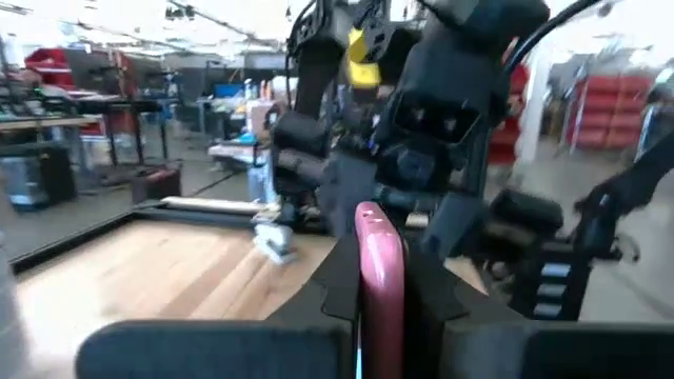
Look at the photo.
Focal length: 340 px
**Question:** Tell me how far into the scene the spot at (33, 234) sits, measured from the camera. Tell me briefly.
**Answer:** In this image, the depth of the spot at (33, 234) is roughly 257.6 cm.

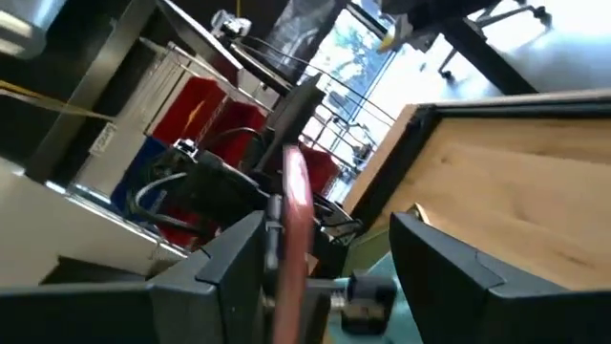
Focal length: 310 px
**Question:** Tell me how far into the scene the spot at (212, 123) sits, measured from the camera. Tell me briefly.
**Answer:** In this image, the depth of the spot at (212, 123) is roughly 236.8 cm.

